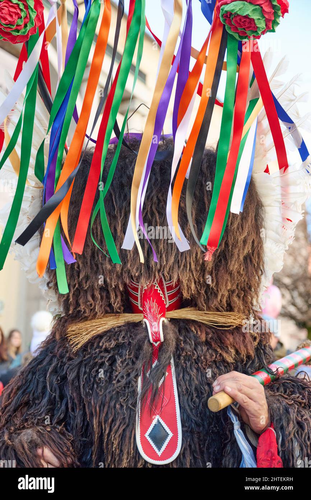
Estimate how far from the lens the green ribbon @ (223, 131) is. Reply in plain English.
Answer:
The green ribbon @ (223, 131) has a depth from the camera of 1.38 m.
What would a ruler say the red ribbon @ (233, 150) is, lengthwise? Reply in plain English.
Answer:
The true length of the red ribbon @ (233, 150), not its pixel size, is 0.41 m.
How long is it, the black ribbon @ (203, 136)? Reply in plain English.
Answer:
In the real world, the longest dimension of the black ribbon @ (203, 136) is about 0.41 m.
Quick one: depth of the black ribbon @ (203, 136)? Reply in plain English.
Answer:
The estimated depth of the black ribbon @ (203, 136) from the camera is 1.39 m.
